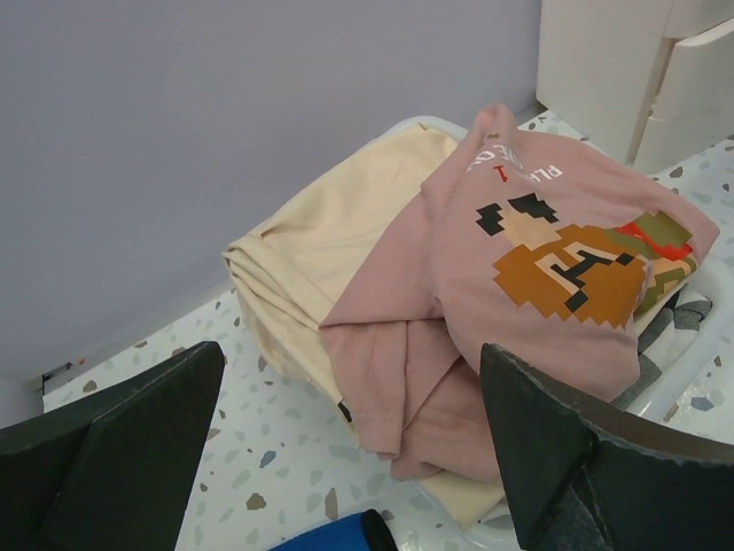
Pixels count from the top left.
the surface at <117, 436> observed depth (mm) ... 86
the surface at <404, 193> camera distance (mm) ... 418
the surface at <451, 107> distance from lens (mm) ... 557
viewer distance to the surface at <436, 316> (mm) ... 290
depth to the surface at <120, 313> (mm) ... 550
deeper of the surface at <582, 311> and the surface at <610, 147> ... surface at <610, 147>
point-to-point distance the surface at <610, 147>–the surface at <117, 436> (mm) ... 566
